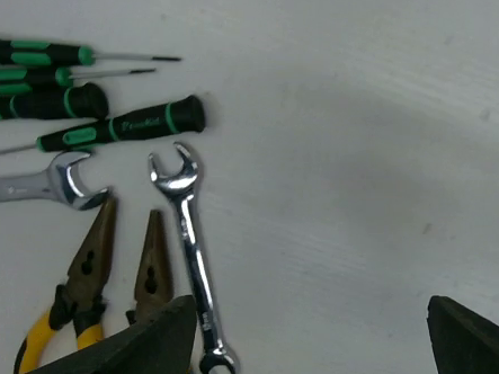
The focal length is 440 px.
- Would a move to the left bring the gripper in line with the silver wrench located at (175, 186)?
[A] No
[B] Yes
- B
- If we only count the gripper's forward direction, how far is the silver wrench located at (175, 186) from the fingertips?
[A] 4 in
[B] 2 in
- A
- tool tip to the free pliers located at (152, 285), distance please
[A] 6 in
[B] 3 in
- A
- How far must I translate sideways so my jaws align with the yellow-handled pliers located at (78, 304)?
[A] 6 in left
[B] 6 in right
- A
- Along the gripper's forward direction, how far do the fingertips have left to the yellow-handled pliers located at (78, 304), in inches?
- 3 in
